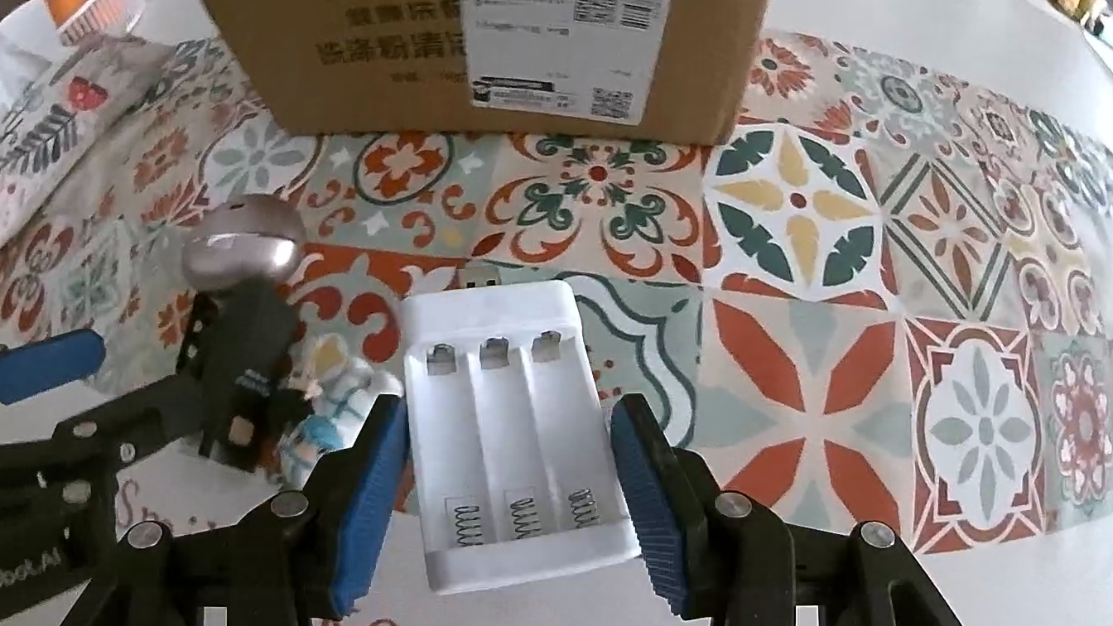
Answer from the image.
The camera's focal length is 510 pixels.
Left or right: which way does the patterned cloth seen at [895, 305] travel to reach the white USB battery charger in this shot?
left
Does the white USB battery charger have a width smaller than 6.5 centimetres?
Yep
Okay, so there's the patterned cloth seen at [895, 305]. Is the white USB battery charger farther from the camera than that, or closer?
closer
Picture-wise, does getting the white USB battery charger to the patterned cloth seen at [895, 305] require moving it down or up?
up
